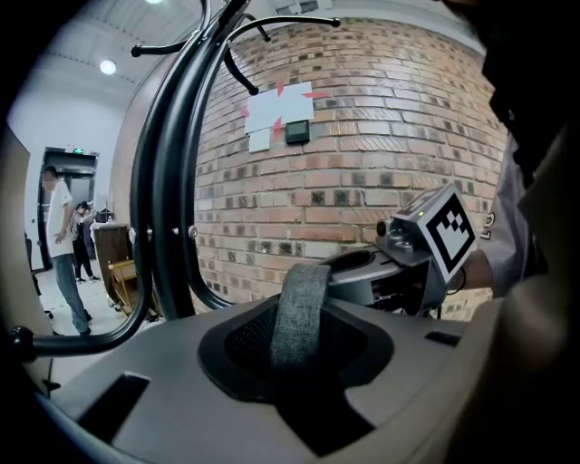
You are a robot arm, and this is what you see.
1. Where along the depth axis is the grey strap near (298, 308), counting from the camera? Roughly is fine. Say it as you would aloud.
nine centimetres
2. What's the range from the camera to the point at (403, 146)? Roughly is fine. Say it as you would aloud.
thirty-three centimetres
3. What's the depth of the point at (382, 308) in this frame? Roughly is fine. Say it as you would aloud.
ten centimetres
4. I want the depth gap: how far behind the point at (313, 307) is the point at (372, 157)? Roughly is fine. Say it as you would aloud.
twenty-eight centimetres
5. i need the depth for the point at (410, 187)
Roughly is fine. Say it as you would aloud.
thirty-four centimetres
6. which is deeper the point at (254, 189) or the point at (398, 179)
the point at (254, 189)
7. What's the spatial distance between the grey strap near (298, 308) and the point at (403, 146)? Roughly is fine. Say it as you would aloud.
fifty-five centimetres
